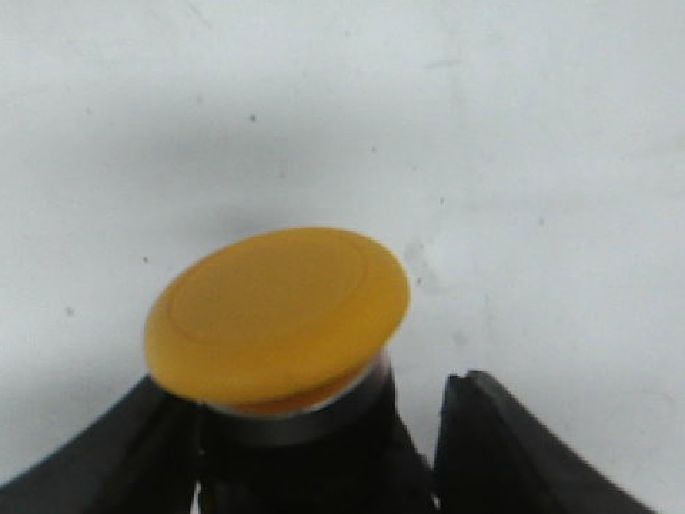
What depth would a depth sensor at the camera report for the spot at pixel (33, 127)? A rough figure will do.
0.17 m
What depth would a depth sensor at the camera report for the spot at pixel (284, 209)? A rough figure will do.
0.18 m
What depth would a depth sensor at the camera report for the spot at pixel (301, 17)? A rough figure will do.
0.18 m
What depth would a depth sensor at the camera report for the spot at pixel (467, 379)? A rough figure will do.
0.11 m
What depth would a depth sensor at the camera report for the spot at pixel (386, 73)? A rough figure will do.
0.18 m
What depth would a depth sensor at the camera report for the spot at pixel (273, 283)? A rough figure will do.
0.11 m
Would you say the spot at pixel (434, 212) lies more than 0.46 m from where the camera is? Yes or no?
no
How far is the spot at pixel (284, 209) away from the spot at pixel (33, 127)? A rough figure will do.
0.06 m
